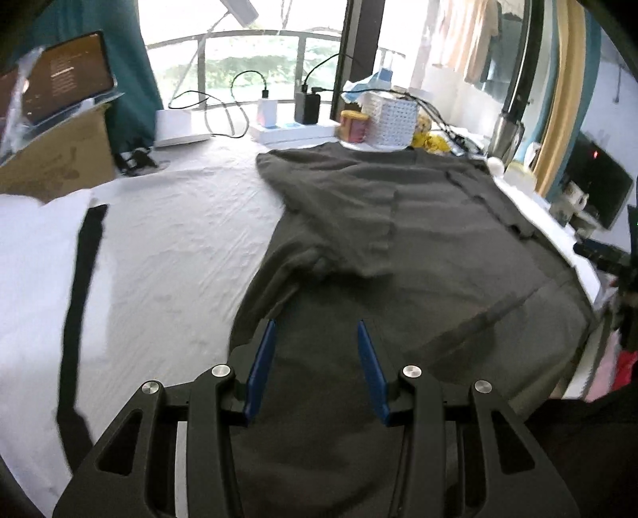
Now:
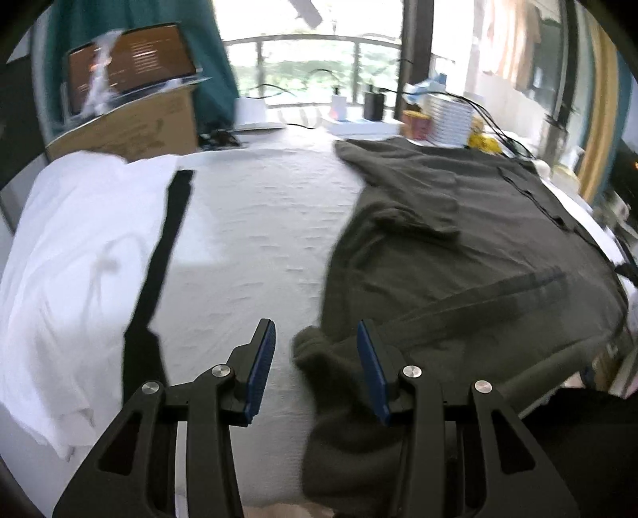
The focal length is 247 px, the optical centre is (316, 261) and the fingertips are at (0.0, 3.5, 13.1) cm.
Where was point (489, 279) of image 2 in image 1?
[430, 332]
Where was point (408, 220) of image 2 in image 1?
[329, 264]
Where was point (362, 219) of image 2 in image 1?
[272, 267]
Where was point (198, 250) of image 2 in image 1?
[106, 314]
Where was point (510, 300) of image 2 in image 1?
[454, 355]
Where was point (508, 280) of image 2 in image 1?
[452, 331]
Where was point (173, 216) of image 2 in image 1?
[83, 270]
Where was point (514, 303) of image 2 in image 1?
[459, 358]
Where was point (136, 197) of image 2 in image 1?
[48, 250]
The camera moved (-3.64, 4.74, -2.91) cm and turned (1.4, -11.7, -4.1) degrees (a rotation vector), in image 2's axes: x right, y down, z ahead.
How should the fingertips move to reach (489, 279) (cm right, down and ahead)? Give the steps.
In image 1: (430, 332)
Lens distortion: large, but it mostly cancels out here
Without the rotation = (430, 332) rotated by (-1.4, 11.7, 4.1) degrees = (493, 359)
Shift in y = 359 - 279 = 80 px
Pixels from centre = 359 - 261 = 98 px
Depth = (focal length * move down - pixels from centre * move ahead) / shift = (247 * 4.74 - 98 * (-2.91)) / 80 = (1170.78 - (-285.18)) / 80 = 1455.96 / 80 = 18.2 cm
Right of the camera: about 15.6 cm
Down from the camera: about 1.7 cm
Offset = (right, down, depth) - fingertips = (15.6, 1.7, 18.2) - (0.0, 3.5, 13.1) = (15.6, -1.8, 5.1) cm
Would closing now pinch that exact spot? no
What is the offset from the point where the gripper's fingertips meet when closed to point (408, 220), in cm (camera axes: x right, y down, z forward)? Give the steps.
In image 1: (329, 264)
Lens distortion: small
Without the rotation = (329, 264) rotated by (-1.4, 11.7, 4.1) degrees = (380, 273)
Shift in y = 273 - 220 = 53 px
Pixels from centre = 273 - 261 = 12 px
Depth = (focal length * move down - pixels from centre * move ahead) / shift = (247 * 4.74 - 12 * (-2.91)) / 53 = (1170.78 - (-34.92)) / 53 = 1205.7 / 53 = 22.7 cm
Right of the camera: about 9.0 cm
Down from the camera: about -4.0 cm
Offset = (right, down, depth) - fingertips = (9.0, -4.0, 22.7) - (0.0, 3.5, 13.1) = (9.0, -7.5, 9.6) cm
Would closing now pinch that exact spot? no
